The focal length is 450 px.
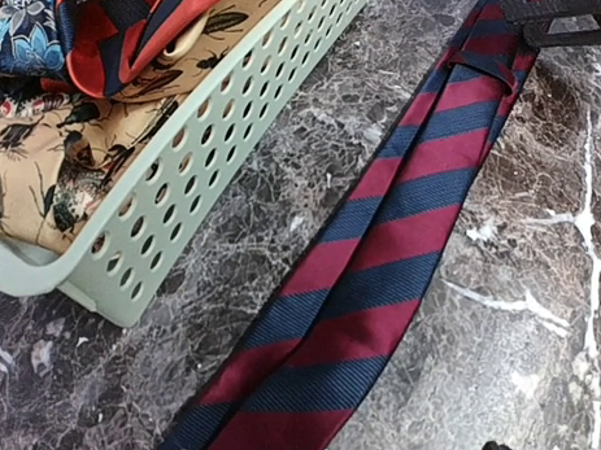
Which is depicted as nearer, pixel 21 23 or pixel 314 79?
pixel 21 23

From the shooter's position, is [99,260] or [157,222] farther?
[157,222]

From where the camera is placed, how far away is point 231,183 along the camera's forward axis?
22.0cm

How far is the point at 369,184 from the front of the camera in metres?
0.218

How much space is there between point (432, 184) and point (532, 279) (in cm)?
7.1

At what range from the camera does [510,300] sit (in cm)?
19.6

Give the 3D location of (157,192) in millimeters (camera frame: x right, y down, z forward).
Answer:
(-52, -12, 156)

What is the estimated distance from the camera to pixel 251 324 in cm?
18.8

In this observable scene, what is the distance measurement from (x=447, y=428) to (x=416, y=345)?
4.0cm

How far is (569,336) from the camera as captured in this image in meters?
0.188

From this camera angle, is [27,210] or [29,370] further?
[29,370]

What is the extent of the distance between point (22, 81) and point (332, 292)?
205 mm

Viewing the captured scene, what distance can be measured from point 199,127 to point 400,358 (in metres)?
0.125

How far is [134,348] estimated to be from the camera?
0.181 metres

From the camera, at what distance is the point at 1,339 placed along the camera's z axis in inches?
6.99

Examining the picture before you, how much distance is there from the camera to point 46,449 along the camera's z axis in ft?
0.514

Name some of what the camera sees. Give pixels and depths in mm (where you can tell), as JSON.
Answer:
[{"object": "desk", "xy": [578, 315], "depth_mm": 193}, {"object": "striped tie", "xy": [370, 276]}]

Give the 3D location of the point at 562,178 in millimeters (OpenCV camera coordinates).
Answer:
(155, -29, 232)
